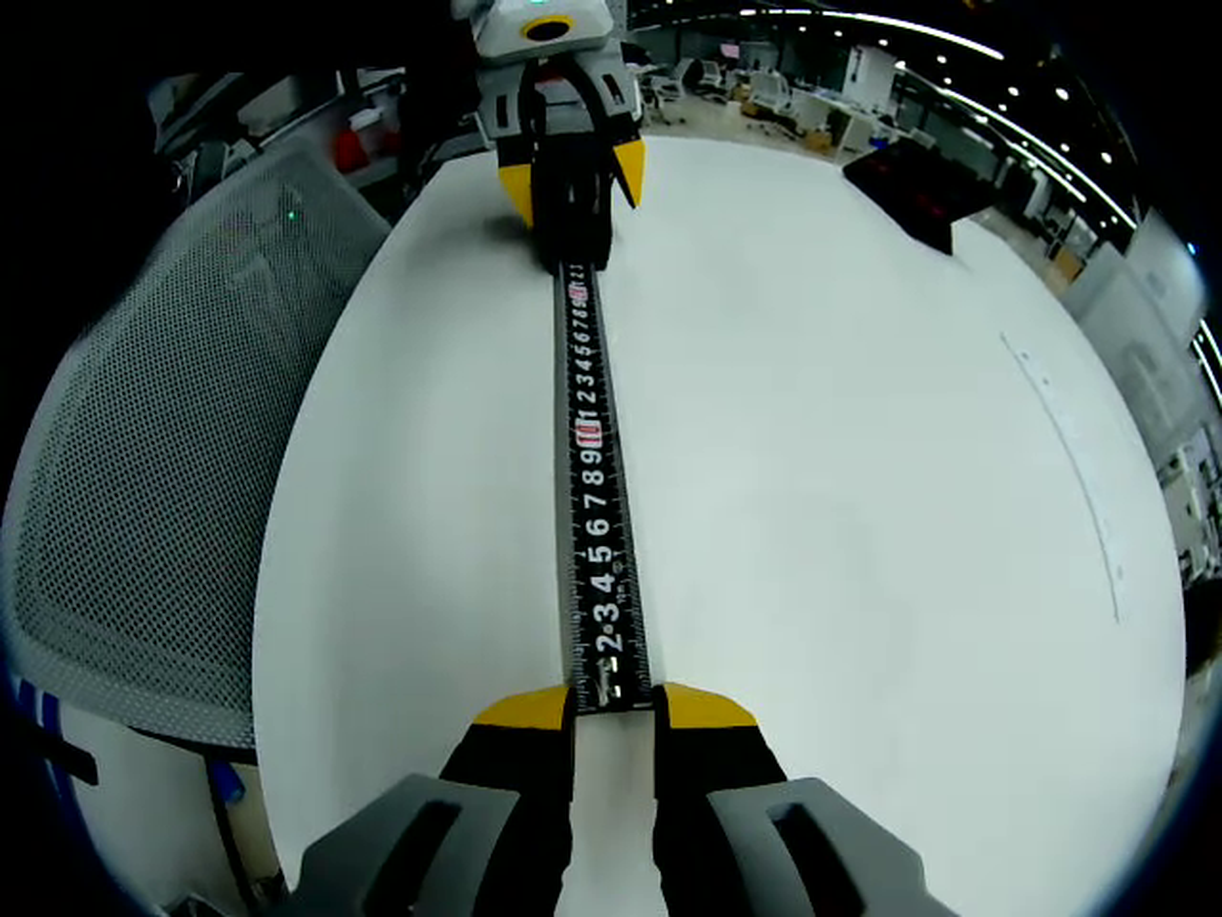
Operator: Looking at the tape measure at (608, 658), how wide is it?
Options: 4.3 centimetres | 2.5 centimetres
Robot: 2.5 centimetres
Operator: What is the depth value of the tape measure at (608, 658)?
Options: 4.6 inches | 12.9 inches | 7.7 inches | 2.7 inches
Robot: 4.6 inches
